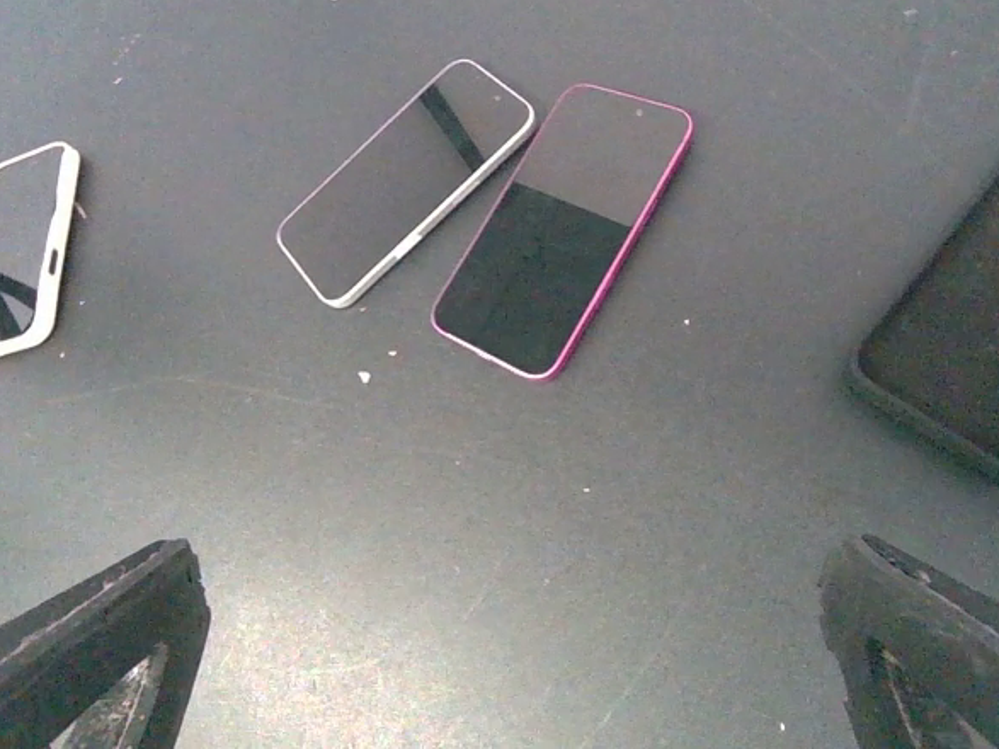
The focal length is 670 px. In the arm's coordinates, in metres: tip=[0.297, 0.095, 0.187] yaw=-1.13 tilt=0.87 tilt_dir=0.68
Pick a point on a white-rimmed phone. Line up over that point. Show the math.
White-rimmed phone: pixel (463, 123)
Where the gripper would land: (635, 600)
Error right in the picture ≈ -0.071 m
Error up in the picture ≈ 0.236 m
Picture right, in the arm's axes = (cos(yaw), sin(yaw)) = (cos(-1.13), sin(-1.13)) = (0.427, -0.904)
Picture up, in the arm's axes = (-sin(yaw), cos(yaw)) = (0.904, 0.427)
Move = error right × picture right + error up × picture up = -0.071 × (0.427, -0.904) + 0.236 × (0.904, 0.427) = (0.183, 0.165) m
Target = tip + move = (0.297, 0.095) + (0.183, 0.165) = (0.480, 0.260) m
Length of the move = √(0.183² + 0.165²) = 0.246 m
Lined up before moving (within 0.02 m)? 0.246 ≥ 0.02, so no
